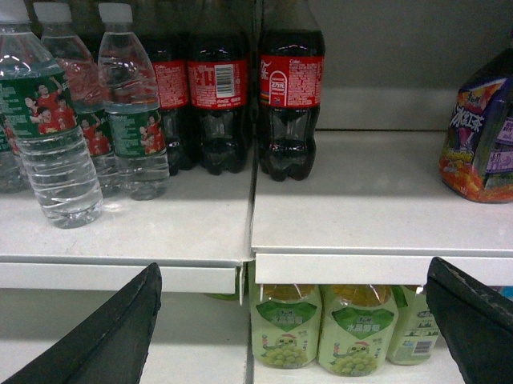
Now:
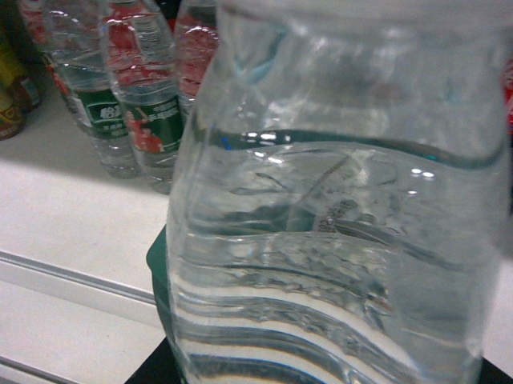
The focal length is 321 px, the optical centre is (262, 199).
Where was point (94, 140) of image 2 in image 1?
out of view
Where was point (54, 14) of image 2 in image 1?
out of view
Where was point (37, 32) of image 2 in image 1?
out of view
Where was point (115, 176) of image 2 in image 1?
[0, 191]
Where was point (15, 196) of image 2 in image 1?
out of view
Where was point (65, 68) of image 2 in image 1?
out of view
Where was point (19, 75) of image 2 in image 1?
out of view
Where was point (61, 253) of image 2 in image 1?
out of view
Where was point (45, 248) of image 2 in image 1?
out of view
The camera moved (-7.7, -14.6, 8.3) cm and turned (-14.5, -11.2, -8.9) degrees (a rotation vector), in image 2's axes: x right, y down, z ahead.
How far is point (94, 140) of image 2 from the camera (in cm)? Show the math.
Match in image 1: out of view, so can't triangulate
Depth ≈ 34.5 cm
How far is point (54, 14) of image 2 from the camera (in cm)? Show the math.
Match in image 1: out of view, so can't triangulate
Depth ≈ 27.2 cm
